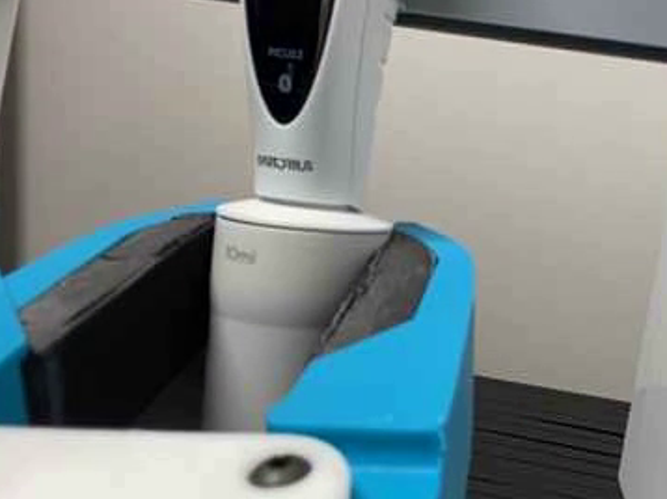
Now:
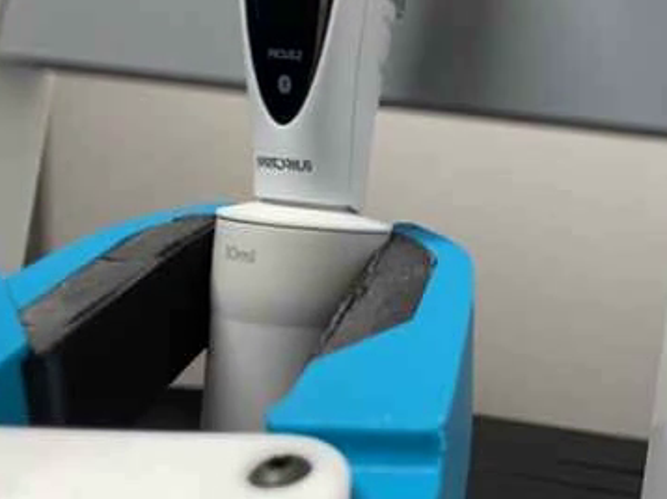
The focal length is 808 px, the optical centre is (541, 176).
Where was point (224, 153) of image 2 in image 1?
[212, 100]
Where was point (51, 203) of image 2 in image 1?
[33, 144]
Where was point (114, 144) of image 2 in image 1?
[99, 85]
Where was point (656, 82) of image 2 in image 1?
out of view
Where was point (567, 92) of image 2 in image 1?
[570, 6]
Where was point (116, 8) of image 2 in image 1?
out of view
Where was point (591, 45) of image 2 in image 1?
out of view
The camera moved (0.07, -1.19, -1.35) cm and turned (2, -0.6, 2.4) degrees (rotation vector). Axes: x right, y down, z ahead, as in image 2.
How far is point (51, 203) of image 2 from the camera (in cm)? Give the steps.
In image 1: (33, 144)
Lens distortion: too large to triangulate
Depth ≈ 100.2 cm
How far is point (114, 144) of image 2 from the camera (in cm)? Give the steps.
In image 1: (99, 85)
Lens distortion: too large to triangulate
Depth ≈ 97.1 cm
